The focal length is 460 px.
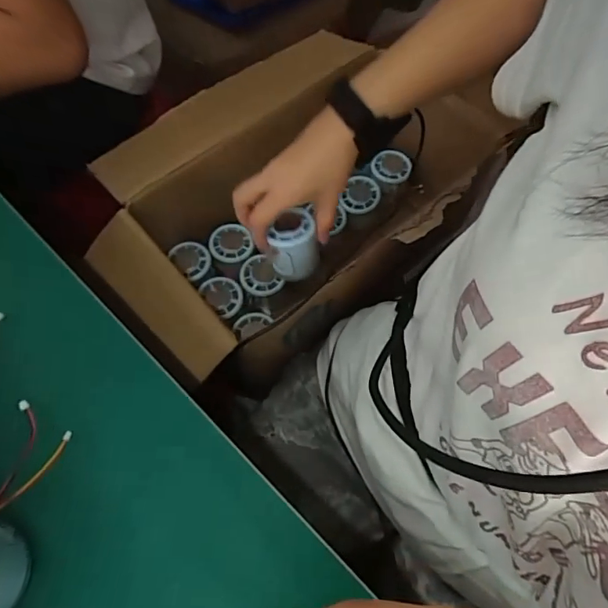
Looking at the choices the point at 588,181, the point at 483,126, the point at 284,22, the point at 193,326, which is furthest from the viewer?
the point at 284,22

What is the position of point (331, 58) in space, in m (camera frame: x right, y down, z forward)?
(0.035, -0.311, 0.589)

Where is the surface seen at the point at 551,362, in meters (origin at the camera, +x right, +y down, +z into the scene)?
(0.096, 0.023, 0.181)

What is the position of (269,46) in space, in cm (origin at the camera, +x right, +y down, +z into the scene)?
(-7.9, -59.6, 107.7)

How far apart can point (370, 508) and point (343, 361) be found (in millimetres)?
156

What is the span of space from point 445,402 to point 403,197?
1.438 feet

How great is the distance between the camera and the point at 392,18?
1.547 meters

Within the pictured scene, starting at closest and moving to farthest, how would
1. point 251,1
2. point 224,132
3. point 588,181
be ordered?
point 588,181, point 224,132, point 251,1

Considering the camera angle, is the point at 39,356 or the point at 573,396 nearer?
the point at 573,396

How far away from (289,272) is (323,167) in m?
0.124

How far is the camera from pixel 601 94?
172 millimetres

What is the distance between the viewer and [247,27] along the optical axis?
3.309ft

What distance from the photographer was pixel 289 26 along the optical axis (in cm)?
105.0

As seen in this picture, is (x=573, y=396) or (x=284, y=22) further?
(x=284, y=22)

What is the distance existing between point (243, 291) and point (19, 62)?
0.310m

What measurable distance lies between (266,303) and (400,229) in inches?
8.32

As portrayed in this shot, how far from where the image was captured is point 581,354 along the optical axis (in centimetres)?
17.1

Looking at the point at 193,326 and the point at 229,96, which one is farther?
the point at 229,96

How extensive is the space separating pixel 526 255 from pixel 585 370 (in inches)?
1.90

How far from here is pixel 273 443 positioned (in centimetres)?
46.2

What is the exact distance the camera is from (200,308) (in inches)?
17.14

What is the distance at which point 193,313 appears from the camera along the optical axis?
0.436m

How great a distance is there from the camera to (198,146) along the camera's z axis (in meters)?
0.591
